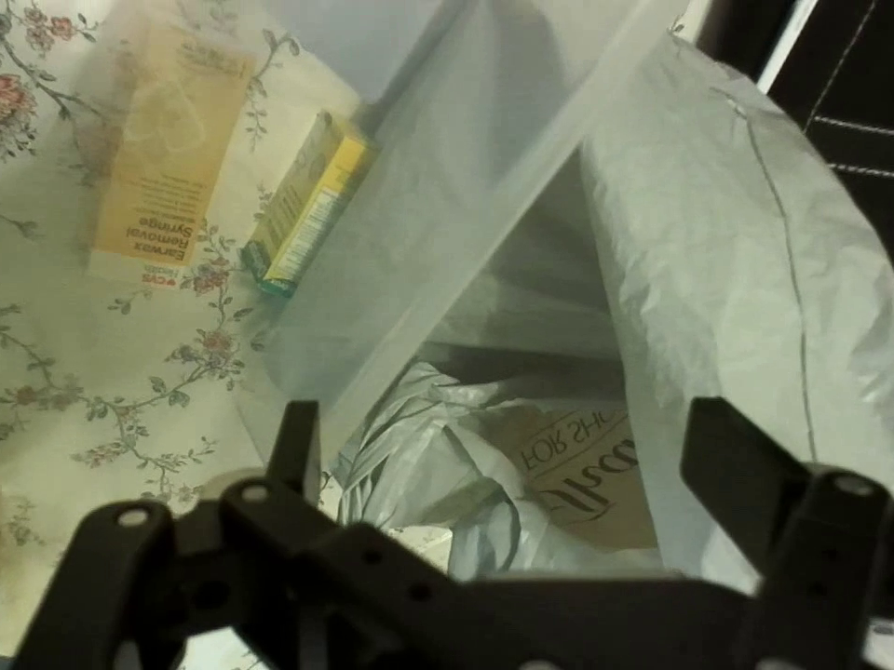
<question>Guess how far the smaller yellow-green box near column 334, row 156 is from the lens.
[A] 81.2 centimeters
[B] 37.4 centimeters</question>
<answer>[B] 37.4 centimeters</answer>
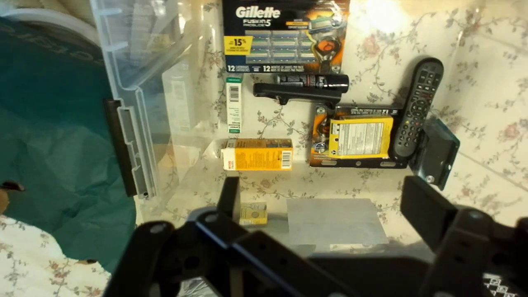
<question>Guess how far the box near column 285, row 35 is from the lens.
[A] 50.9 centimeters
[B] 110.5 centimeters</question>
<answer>[A] 50.9 centimeters</answer>
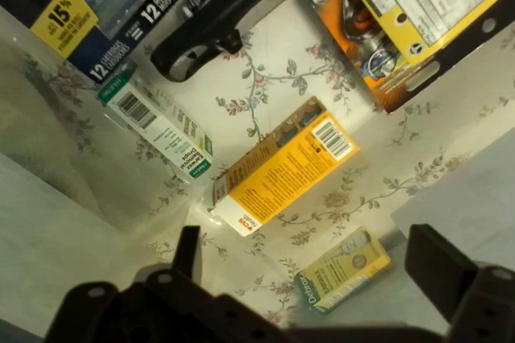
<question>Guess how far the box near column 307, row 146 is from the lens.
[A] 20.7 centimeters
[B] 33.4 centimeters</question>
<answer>[B] 33.4 centimeters</answer>
